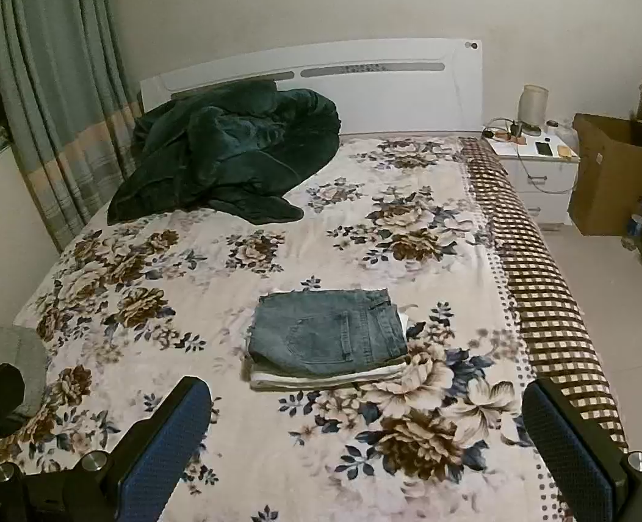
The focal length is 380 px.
measured depth of the spot at column 350, row 378 (m)	0.72
measured depth of the spot at column 443, row 377 (m)	0.70
measured depth of the nightstand at pixel column 539, row 162 (m)	1.53
measured depth of the spot at column 470, row 149 (m)	1.54
measured depth of the spot at column 243, row 164 (m)	1.33
measured depth of the spot at column 334, row 13 (m)	1.56
the spot at column 362, row 68 depth (m)	1.70
lens-to-spot at column 265, row 344 distance (m)	0.75
